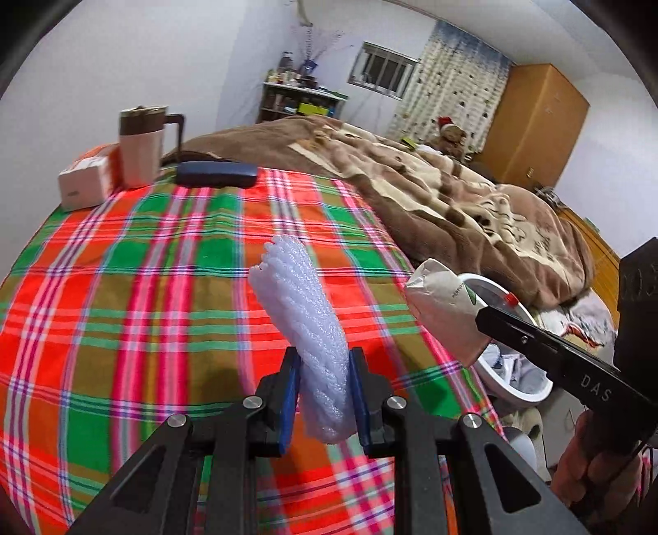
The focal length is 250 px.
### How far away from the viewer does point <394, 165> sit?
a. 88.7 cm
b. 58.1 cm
a.

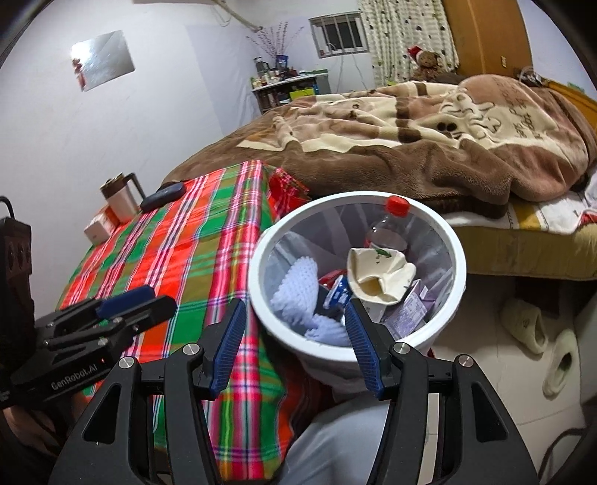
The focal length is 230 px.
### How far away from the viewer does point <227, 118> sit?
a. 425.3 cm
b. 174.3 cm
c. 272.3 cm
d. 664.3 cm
b.

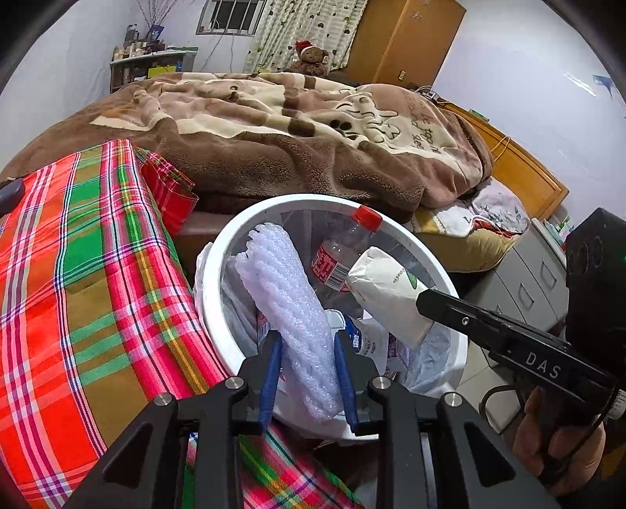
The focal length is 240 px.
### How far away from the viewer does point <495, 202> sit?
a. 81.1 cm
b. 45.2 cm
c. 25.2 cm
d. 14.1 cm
a.

